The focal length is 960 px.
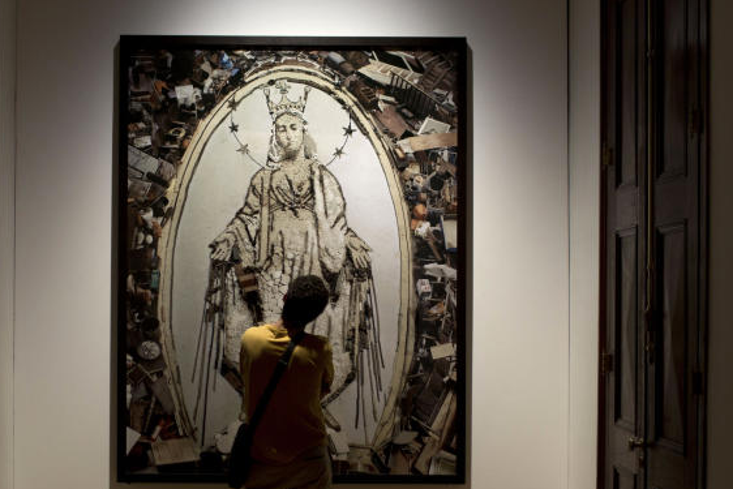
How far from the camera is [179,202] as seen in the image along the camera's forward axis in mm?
4180

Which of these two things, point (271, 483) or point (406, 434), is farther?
point (406, 434)

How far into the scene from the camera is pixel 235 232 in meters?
4.19

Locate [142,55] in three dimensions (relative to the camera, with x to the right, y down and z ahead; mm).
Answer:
(-980, -827, 4215)

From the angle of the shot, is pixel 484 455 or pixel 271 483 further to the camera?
pixel 484 455

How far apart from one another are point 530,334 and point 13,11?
8.79 ft

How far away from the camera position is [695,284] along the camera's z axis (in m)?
3.04

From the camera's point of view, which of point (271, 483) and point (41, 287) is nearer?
point (271, 483)

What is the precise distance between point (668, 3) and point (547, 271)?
54.0 inches

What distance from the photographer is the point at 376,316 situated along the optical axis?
13.8ft

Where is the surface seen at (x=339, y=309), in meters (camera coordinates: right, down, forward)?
(-0.12, 0.29, 4.20)

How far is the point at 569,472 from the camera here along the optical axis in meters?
4.29

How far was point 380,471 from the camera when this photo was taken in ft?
13.7

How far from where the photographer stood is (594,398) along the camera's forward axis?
13.1ft

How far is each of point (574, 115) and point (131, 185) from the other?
6.43ft

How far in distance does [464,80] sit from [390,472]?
1750 mm

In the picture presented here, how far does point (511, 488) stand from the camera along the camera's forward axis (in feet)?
14.0

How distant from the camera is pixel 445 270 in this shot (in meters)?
4.26

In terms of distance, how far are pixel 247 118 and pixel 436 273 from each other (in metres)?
1.07

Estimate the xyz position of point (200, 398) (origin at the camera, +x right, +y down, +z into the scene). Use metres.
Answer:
(-0.72, 0.67, 4.12)

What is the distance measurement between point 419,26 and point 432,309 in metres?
1.26
